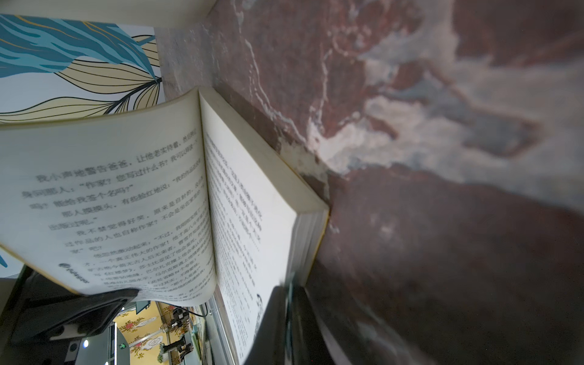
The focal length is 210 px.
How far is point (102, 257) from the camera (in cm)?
14.0
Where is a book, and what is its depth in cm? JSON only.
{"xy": [155, 199], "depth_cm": 13.3}
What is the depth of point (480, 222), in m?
0.039
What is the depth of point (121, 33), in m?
0.463
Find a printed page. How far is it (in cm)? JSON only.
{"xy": [252, 216], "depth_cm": 10.3}
